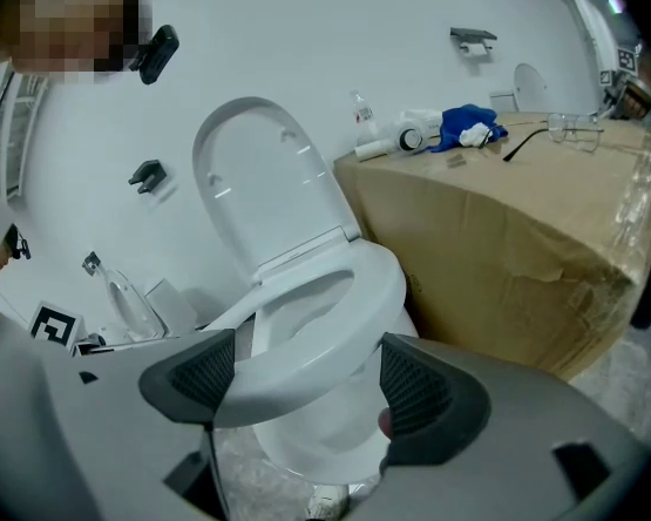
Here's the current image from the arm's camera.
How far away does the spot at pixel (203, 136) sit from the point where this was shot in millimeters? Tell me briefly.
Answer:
The depth is 382 mm.
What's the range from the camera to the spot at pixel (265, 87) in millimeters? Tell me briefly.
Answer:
It's 483 mm away.
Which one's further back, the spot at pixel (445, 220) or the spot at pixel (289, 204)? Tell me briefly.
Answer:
The spot at pixel (289, 204) lies farther out.
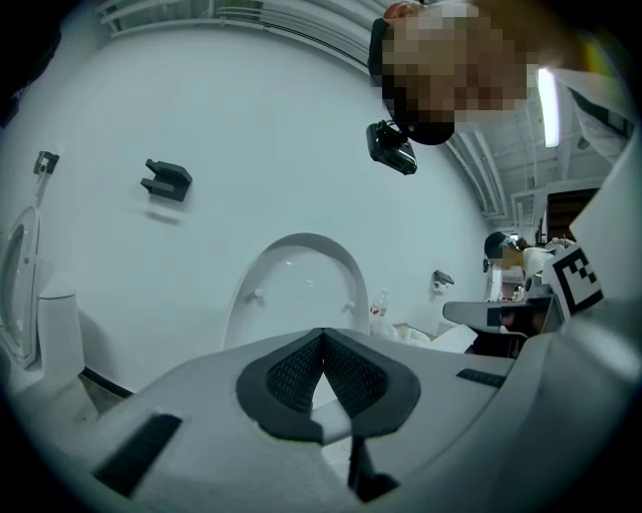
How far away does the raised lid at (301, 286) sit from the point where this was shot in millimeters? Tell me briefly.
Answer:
The depth is 360 mm.
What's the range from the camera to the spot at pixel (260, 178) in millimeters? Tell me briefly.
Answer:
It's 541 mm away.
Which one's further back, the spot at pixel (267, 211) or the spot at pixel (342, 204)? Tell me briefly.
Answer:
The spot at pixel (342, 204) lies farther out.
